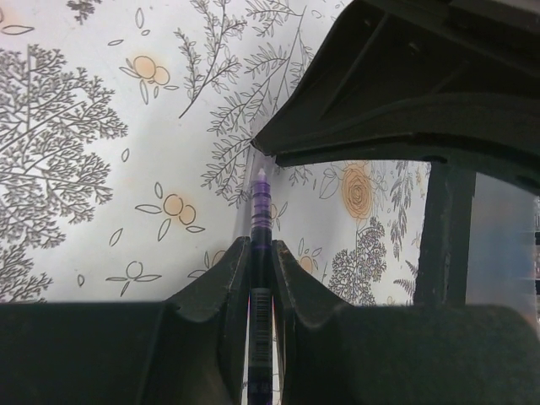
Depth comparison between the spot at column 475, row 157 and the thin dark pen at column 260, row 212: which is farther?
The thin dark pen at column 260, row 212 is further.
How far away from the viewer does the spot at column 36, row 245 sit? No need to be exact.
Somewhere near 11 cm.
Which is further off, the spot at column 424, row 149 or the spot at column 527, row 155?
My answer is the spot at column 424, row 149.
